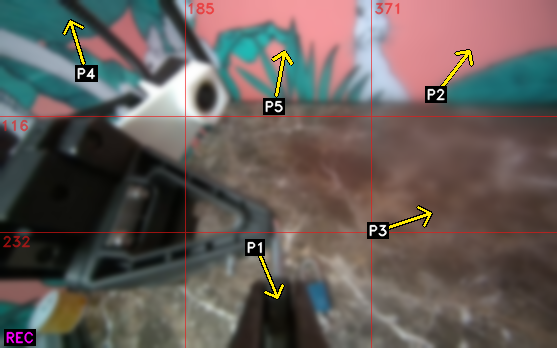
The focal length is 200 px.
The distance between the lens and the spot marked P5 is 51.4cm.
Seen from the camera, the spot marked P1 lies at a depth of 7.9cm.
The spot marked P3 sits 28.8cm from the camera.
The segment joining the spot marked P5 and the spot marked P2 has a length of 37.3cm.
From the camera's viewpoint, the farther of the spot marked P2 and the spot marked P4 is the spot marked P4.
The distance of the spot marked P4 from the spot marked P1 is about 70.1cm.
